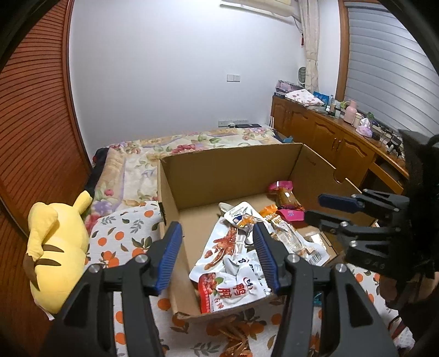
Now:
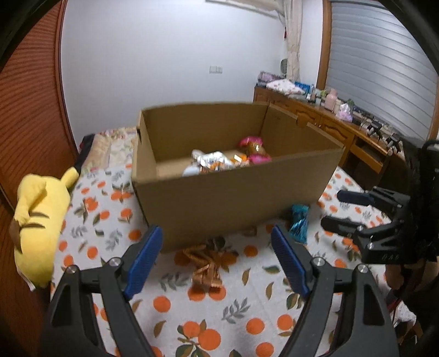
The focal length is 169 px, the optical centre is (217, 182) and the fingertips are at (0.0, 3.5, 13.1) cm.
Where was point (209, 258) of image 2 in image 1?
[241, 335]
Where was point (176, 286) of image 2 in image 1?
[208, 352]
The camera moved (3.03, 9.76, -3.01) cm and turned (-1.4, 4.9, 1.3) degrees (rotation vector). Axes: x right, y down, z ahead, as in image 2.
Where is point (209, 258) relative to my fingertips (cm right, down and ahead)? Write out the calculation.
In image 1: (241, 335)
Lens distortion: too large to triangulate
Depth ~ 17.7 cm
Right of the camera ~ -1.0 cm
Down from the camera ~ 8.7 cm
From the fingertips = (right, down, depth) - fingertips = (-1.0, 8.7, 17.7) - (0.0, 3.5, 13.1) = (-1.0, 5.2, 4.6) cm
Between the fingers? no
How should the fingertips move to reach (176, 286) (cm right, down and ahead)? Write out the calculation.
In image 1: (208, 352)
Lens distortion: too large to triangulate
Depth ~ 16.8 cm
Right of the camera ~ -4.9 cm
Down from the camera ~ 12.3 cm
From the fingertips = (right, down, depth) - fingertips = (-4.9, 12.3, 16.8) - (0.0, 3.5, 13.1) = (-4.9, 8.8, 3.7) cm
Between the fingers? no
